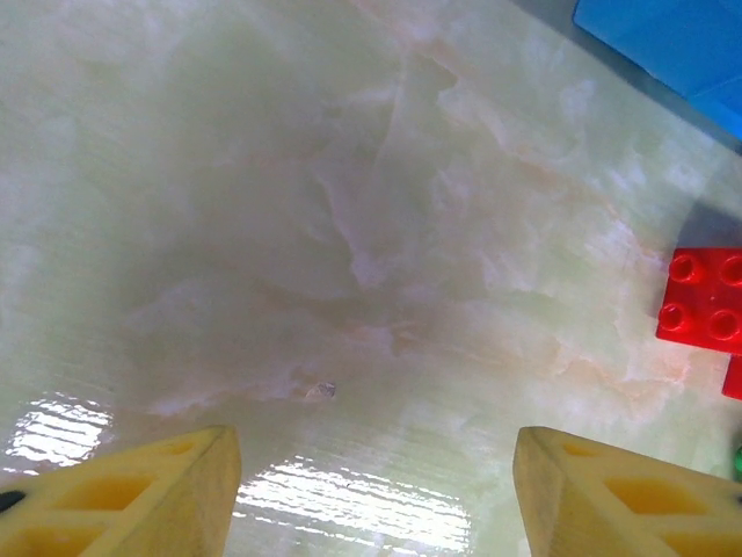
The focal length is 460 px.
Which way is the red lego from the gripper, left or right?
Answer: Right.
Would a 90 mm advance of the TCP along its approach vector fall short of the red lego? (yes/no)
Answer: No.
